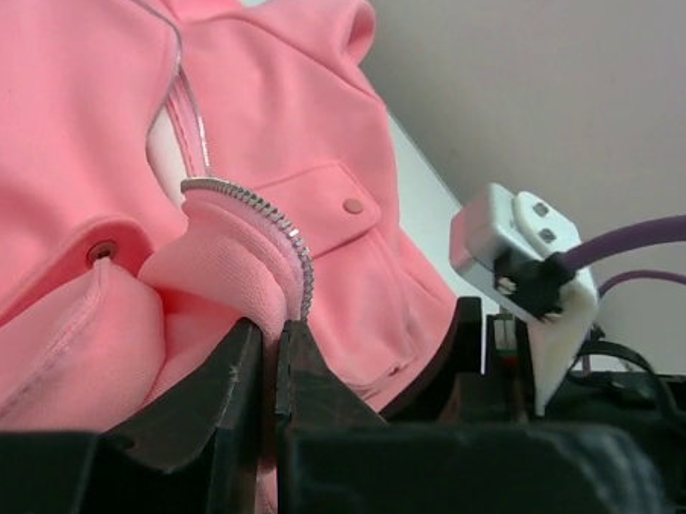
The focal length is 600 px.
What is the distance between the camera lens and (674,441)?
0.235 m

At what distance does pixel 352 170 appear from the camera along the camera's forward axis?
1.687 ft

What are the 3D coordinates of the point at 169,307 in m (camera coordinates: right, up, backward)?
(-0.050, -0.014, -0.166)

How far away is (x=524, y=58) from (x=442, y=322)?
1.243ft

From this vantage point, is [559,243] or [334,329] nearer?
[559,243]

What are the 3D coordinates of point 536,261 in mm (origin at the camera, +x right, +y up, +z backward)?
(65, -2, -206)

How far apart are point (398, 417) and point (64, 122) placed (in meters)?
0.258

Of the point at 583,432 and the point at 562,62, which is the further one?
the point at 562,62

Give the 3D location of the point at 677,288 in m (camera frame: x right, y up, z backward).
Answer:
(0.385, -0.037, -0.713)

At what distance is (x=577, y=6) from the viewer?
68.3 centimetres

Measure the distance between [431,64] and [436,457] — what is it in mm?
815

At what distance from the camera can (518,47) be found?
730mm

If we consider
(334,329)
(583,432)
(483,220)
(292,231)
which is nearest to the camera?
(583,432)

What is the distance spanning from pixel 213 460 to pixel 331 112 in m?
0.471

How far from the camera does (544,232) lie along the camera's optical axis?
0.696 ft

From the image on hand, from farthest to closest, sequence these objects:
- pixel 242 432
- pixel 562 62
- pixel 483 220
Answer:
pixel 562 62 → pixel 483 220 → pixel 242 432

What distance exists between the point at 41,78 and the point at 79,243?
0.230 meters

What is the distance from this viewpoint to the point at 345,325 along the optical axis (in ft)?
1.432

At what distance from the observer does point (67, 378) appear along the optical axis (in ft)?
0.503

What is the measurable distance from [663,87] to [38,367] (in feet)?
2.259

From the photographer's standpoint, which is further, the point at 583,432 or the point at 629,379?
the point at 629,379

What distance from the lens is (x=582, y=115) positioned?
27.90 inches

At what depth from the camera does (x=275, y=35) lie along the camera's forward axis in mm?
521
